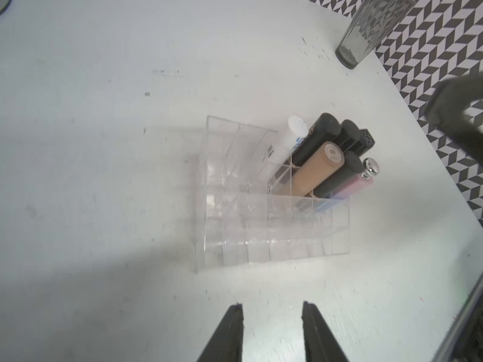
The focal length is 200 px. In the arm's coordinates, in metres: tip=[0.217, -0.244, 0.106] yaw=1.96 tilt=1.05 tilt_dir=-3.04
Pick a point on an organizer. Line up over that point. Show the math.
Organizer: pixel (288, 225)
Spot straight below the gripper: (214, 311)
Offset right in the image ≈ 0.076 m
Offset up in the image ≈ 0.082 m
Image right, in the arm's axes = (cos(yaw), sin(yaw)) = (cos(1.96), sin(1.96)) = (-0.379, 0.925)
Image up, in the arm's axes = (-sin(yaw), cos(yaw)) = (-0.925, -0.379)
Move = offset right · image right + offset up · image up = 0.076 · (-0.379, 0.925) + 0.082 · (-0.925, -0.379) = (-0.105, 0.039) m
Target = tip + move = (0.217, -0.244) + (-0.105, 0.039) = (0.112, -0.205) m
Length of the move = √((-0.105)² + 0.039²) = 0.112 m
Lined up before the move (within 0.02 m)? 0.112 ≥ 0.02, so no
